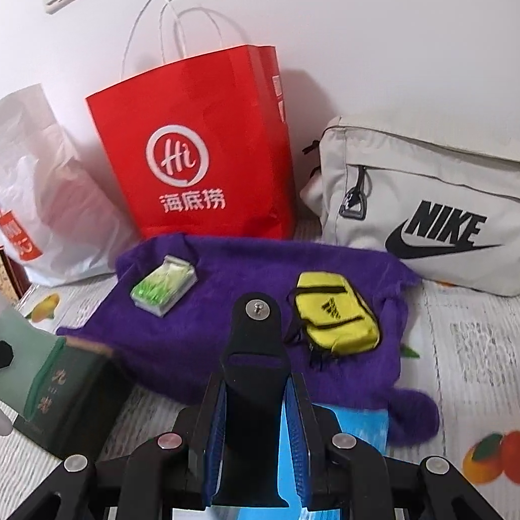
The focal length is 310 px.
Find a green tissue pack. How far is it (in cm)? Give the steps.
Pixel: (164, 286)
Endpoints: (141, 308), (188, 261)
Size in pixels = √((188 − 141)² + (308 − 261)²) = 66 px
Actual size ≈ 8.4 cm
Depth = focal length × actual size / size in pixels = 310 × 8.4 / 66 = 39.5 cm
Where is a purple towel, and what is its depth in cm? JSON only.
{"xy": [215, 318], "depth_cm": 34.9}
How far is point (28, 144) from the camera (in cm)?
28.3
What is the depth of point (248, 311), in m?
0.13
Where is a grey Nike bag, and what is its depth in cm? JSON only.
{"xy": [445, 208], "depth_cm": 27.9}
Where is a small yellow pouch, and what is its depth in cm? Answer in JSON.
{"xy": [333, 321], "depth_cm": 29.0}
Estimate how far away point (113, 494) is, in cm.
6.1
